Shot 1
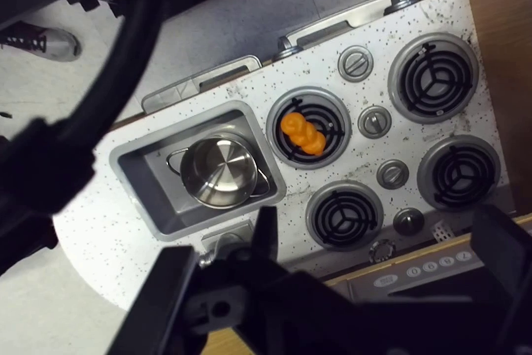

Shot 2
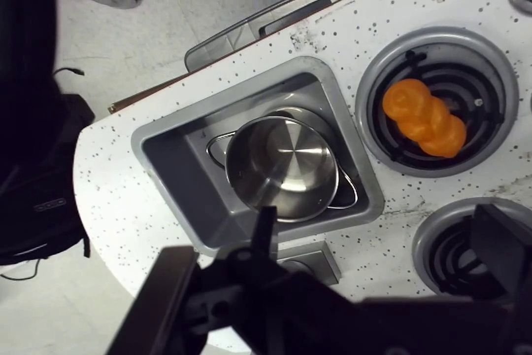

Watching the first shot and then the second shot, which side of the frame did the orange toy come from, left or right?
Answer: Left
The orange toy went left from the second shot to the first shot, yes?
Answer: Yes
